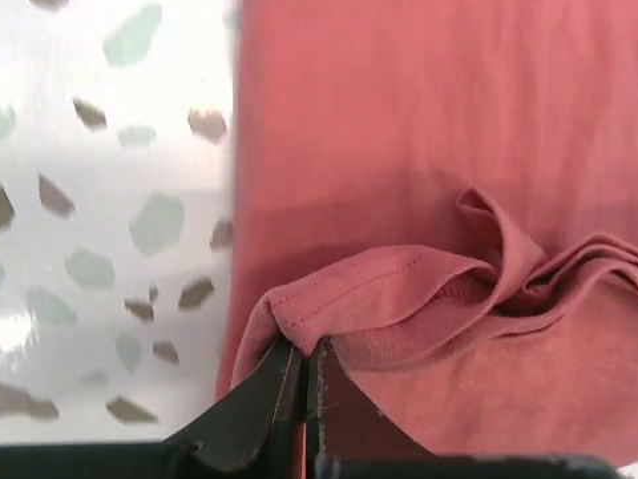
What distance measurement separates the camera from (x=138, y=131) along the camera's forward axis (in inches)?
6.70

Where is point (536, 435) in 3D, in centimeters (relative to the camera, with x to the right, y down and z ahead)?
(9.1, 8.2, 21.0)

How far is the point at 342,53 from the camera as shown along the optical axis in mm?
186

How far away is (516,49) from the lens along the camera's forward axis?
0.21m

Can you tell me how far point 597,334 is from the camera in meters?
0.20

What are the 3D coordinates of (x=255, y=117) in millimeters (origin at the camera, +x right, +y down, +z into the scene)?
(-22, -42, 180)

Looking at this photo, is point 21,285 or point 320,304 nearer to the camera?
point 320,304

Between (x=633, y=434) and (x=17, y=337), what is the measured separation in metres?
0.24

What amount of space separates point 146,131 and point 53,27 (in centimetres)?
3.9

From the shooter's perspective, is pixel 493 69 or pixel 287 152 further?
pixel 493 69

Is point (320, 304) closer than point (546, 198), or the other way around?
point (320, 304)

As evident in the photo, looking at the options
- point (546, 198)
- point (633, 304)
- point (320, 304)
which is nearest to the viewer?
point (320, 304)

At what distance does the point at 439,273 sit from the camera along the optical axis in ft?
0.51

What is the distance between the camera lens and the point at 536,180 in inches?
8.68

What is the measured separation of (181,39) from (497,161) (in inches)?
5.12

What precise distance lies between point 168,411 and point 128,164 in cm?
8.8

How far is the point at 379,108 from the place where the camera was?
7.62 inches

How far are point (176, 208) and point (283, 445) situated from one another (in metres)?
0.12

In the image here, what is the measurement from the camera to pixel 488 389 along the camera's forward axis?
196 mm

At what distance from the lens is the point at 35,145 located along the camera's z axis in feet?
0.53

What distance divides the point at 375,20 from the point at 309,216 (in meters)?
0.07

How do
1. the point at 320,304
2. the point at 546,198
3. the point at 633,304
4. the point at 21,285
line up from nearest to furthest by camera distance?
the point at 320,304, the point at 21,285, the point at 633,304, the point at 546,198

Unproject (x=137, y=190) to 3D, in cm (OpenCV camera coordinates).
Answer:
(-5.9, -1.6, 17.3)
